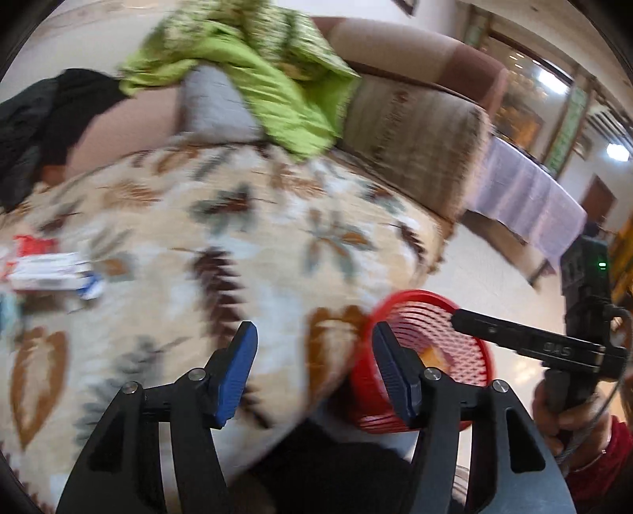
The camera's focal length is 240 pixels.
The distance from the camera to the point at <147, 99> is 0.458 m.
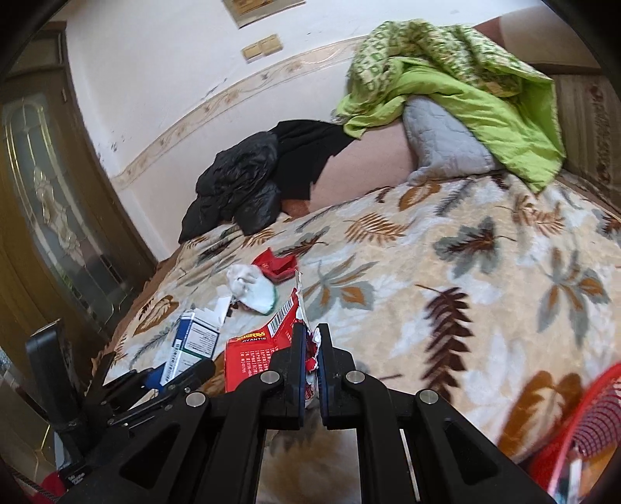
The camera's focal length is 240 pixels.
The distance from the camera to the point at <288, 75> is 0.756 m.
